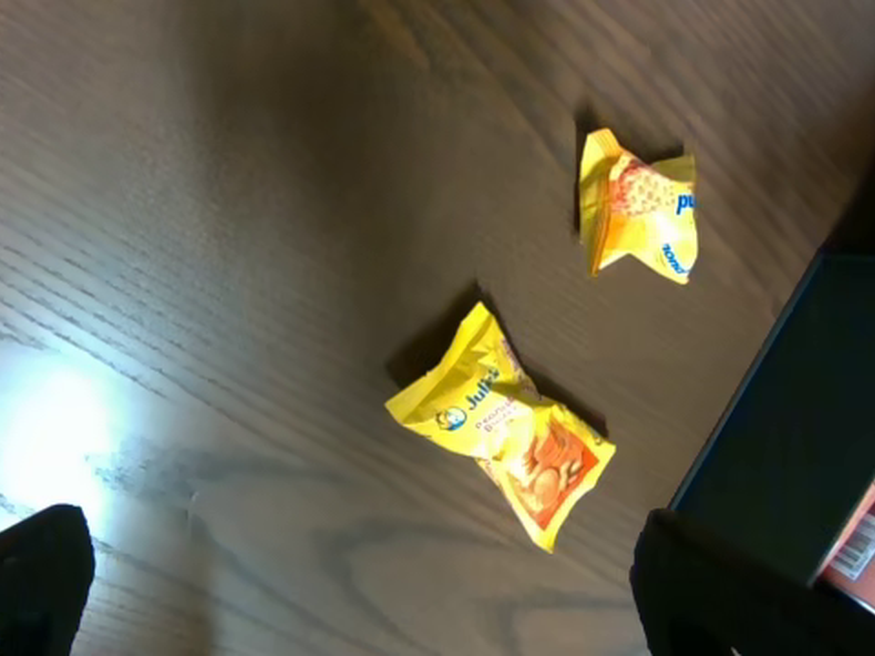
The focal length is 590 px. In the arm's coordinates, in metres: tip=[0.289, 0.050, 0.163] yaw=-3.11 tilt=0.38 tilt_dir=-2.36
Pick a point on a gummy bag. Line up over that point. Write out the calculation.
Gummy bag: pixel (473, 407)
Where the gripper would land: (244, 329)
Offset right in the image: about 0.097 m
Offset up in the image: about -0.035 m
Image right, in the arm's axes = (cos(yaw), sin(yaw)) = (cos(-3.11), sin(-3.11)) = (-1.000, -0.032)
Image up, in the arm's axes = (-sin(yaw), cos(yaw)) = (0.032, -1.000)
Move = offset right * image right + offset up * image up = 0.097 * (-1.000, -0.032) + (-0.035) * (0.032, -1.000) = (-0.098, 0.032) m
Goal = tip + move = (0.289, 0.050) + (-0.098, 0.032) = (0.191, 0.082) m
Distance to move = sqrt((-0.098)^2 + 0.032^2) = 0.103 m
Lined up before the move (within 0.02 m)? 0.103 >= 0.02, so no
